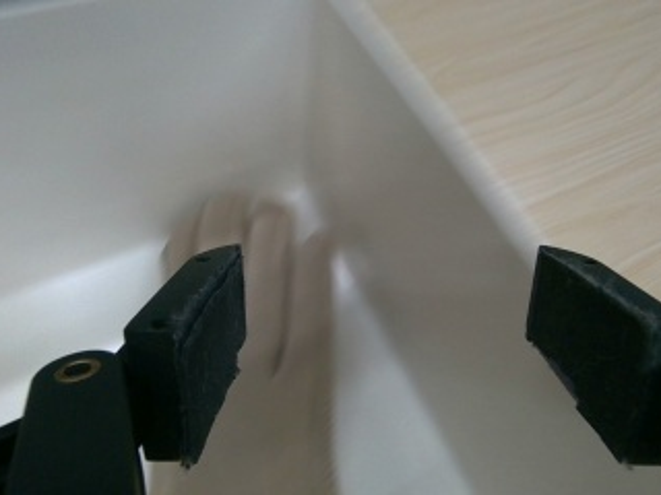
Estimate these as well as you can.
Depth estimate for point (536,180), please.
309mm
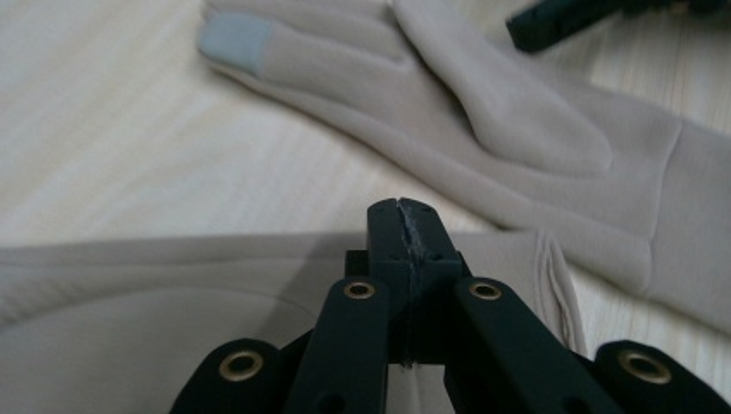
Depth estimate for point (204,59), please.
141mm
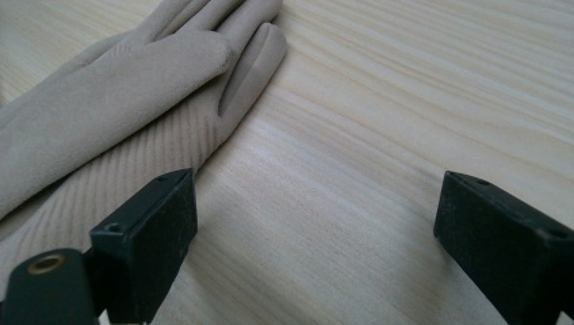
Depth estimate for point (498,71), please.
138mm
